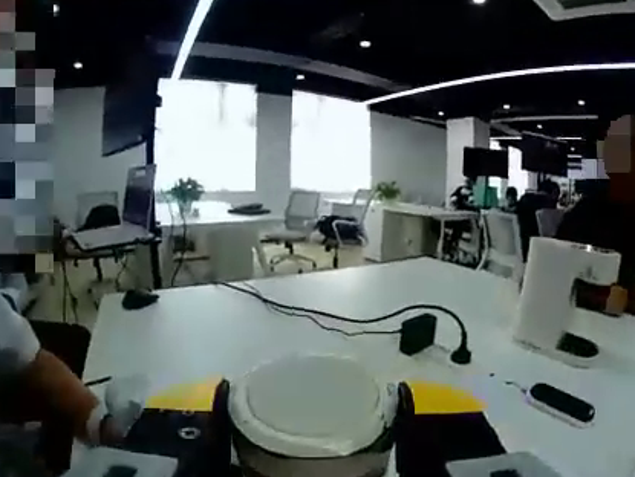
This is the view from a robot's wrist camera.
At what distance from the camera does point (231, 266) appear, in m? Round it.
Its depth is about 3.08 m.

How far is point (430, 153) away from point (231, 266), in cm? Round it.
Straight line: 498 cm.

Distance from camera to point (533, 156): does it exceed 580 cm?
No.

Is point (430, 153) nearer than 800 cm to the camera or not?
Yes.

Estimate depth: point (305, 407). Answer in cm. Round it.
9 cm from the camera.

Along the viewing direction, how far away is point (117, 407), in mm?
Roughly 184 mm.

